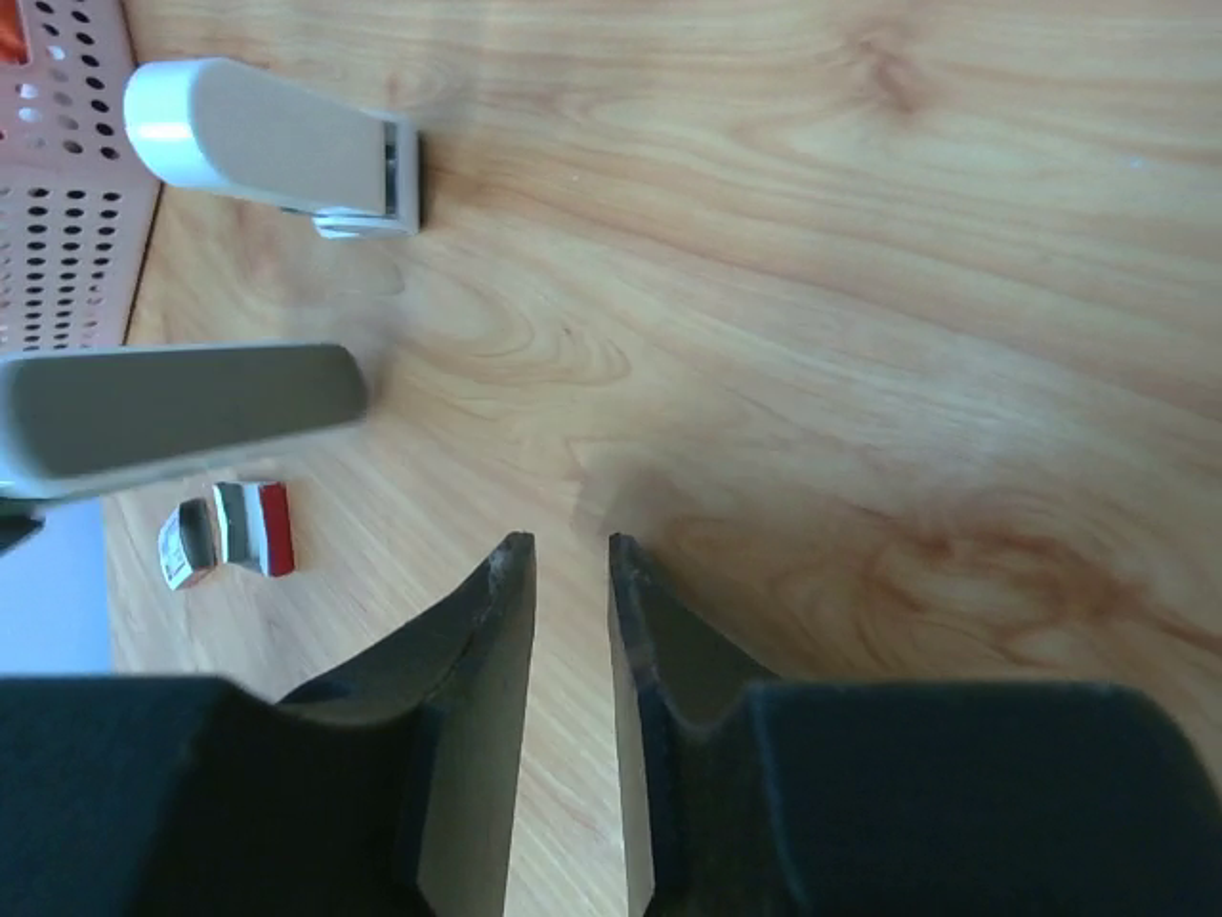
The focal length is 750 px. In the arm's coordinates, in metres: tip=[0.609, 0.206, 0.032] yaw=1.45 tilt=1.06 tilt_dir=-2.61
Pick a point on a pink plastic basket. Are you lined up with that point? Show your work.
Pink plastic basket: pixel (79, 195)
Going straight down, the gripper lands at: (610, 543)
Offset right in the picture: about -0.366 m
Offset up in the picture: about 0.129 m
Picture right, in the arm's axes = (cos(yaw), sin(yaw)) = (cos(1.45), sin(1.45)) = (0.121, 0.993)
Picture up, in the arm's axes = (-sin(yaw), cos(yaw)) = (-0.993, 0.121)
Move = offset right * picture right + offset up * picture up = -0.366 * (0.121, 0.993) + 0.129 * (-0.993, 0.121) = (-0.172, -0.348) m
New position = tip + move = (0.609, 0.206) + (-0.172, -0.348) = (0.437, -0.142) m
Length of the move = sqrt((-0.172)^2 + (-0.348)^2) = 0.388 m
Lined up (within 0.02 m)? 0.388 >= 0.02, so no
